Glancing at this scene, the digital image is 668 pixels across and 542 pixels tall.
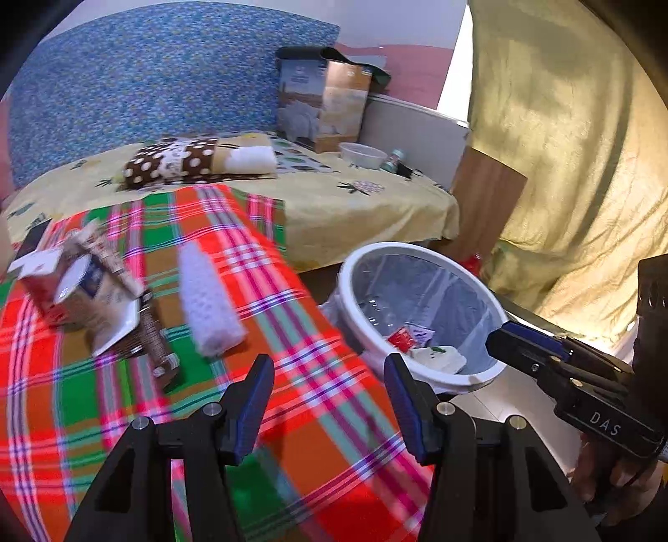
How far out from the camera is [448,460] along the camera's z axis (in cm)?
5.3

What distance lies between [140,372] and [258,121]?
1499 millimetres

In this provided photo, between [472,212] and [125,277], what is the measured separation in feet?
3.764

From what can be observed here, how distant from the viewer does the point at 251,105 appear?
1.098 m

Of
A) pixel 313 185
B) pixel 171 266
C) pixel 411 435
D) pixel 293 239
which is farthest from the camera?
pixel 313 185

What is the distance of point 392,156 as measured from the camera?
1074mm

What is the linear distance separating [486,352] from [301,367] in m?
0.261

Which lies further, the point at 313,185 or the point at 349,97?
the point at 349,97

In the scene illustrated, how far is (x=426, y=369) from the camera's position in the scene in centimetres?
21.7

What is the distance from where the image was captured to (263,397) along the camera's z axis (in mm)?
95

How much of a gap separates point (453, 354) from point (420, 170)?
103.3 cm

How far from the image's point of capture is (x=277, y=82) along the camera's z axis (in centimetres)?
106.4

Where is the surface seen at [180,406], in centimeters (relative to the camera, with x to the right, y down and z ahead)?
(-10.6, 7.9, 14.6)

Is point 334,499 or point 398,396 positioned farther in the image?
point 334,499

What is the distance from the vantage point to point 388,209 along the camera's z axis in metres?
0.767

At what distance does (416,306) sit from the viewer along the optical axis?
0.425 meters

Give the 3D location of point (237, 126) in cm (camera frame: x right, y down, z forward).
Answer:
(-52.3, -92.7, 114.5)

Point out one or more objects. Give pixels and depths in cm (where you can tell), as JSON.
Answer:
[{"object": "white foam sleeve", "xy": [209, 300], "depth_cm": 18.3}, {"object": "carton", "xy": [79, 288]}]
